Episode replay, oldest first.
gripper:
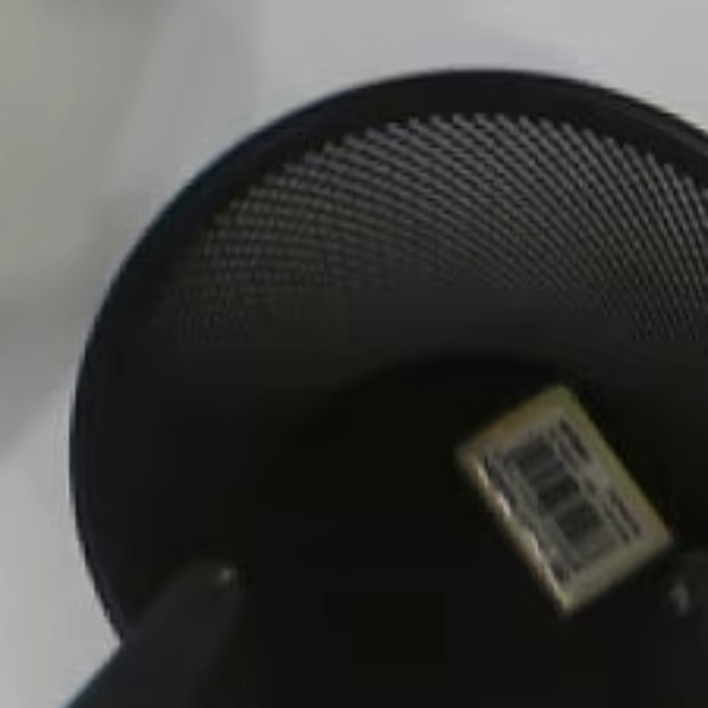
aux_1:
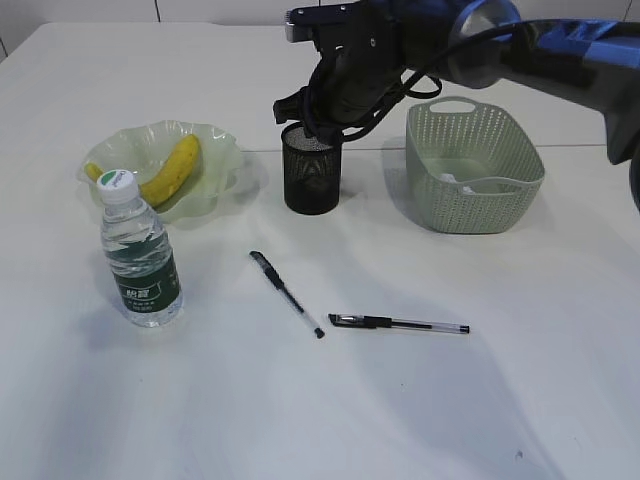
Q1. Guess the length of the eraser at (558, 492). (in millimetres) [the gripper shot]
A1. 32 mm.

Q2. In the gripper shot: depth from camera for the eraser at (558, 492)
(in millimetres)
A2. 245 mm.

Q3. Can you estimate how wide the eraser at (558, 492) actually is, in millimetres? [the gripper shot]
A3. 22 mm.

